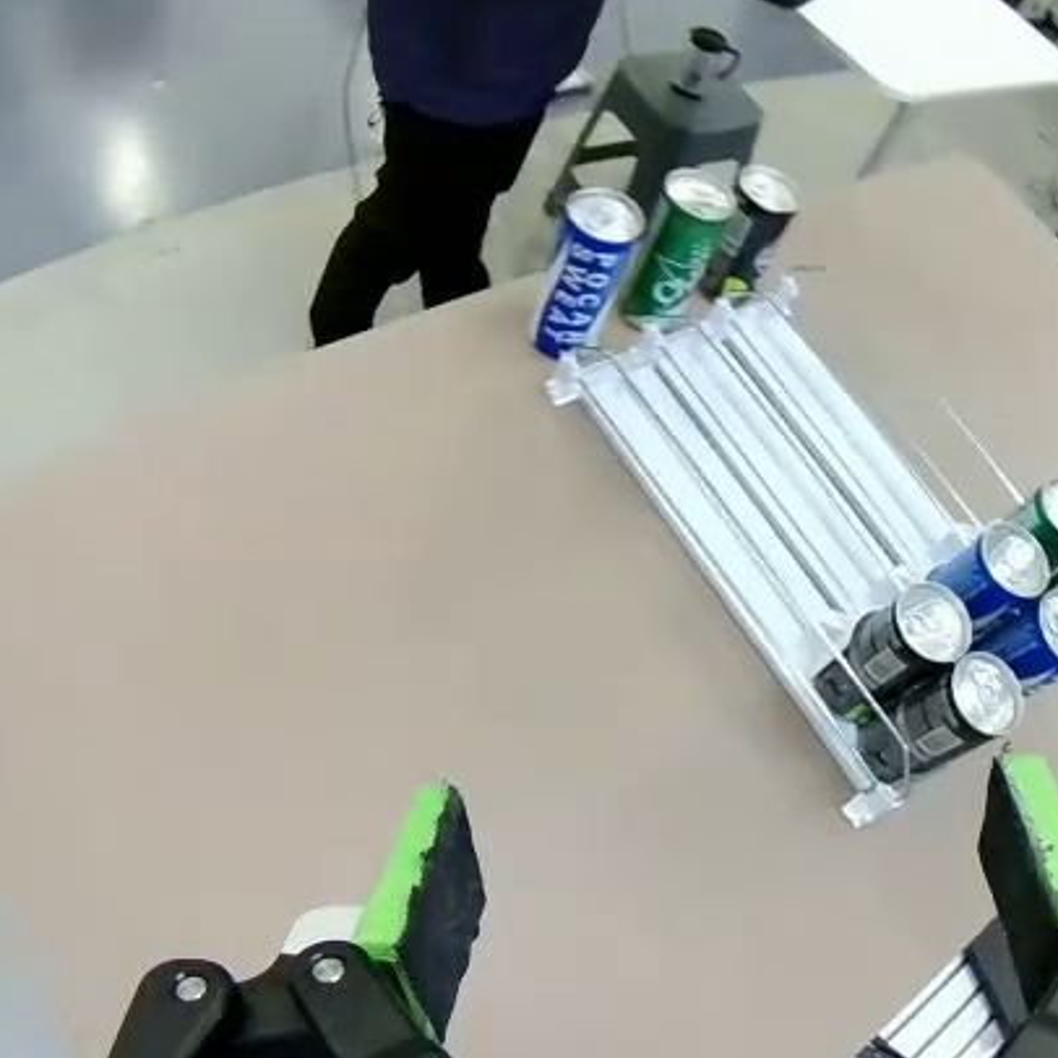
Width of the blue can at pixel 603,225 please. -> Roughly 4.6 cm.
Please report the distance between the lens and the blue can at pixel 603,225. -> Depth: 60.1 cm.
